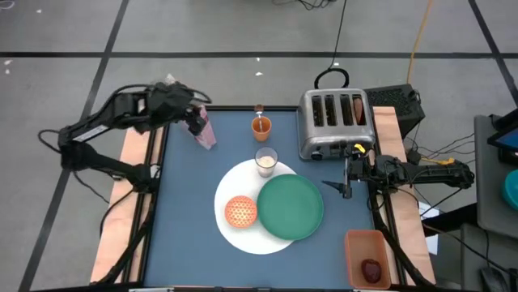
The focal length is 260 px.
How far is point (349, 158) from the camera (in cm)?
89.8
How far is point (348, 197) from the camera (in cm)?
84.2
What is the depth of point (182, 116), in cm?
71.8
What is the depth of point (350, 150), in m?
0.880
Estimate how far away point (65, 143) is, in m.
0.617
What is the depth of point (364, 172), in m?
0.856
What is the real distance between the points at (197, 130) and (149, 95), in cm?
16.0
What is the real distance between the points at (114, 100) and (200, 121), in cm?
21.1
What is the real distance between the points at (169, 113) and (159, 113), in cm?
2.2
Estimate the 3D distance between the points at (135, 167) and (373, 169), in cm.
79.9
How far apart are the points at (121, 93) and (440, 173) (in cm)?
96.2
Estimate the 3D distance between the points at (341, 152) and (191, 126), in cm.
50.8
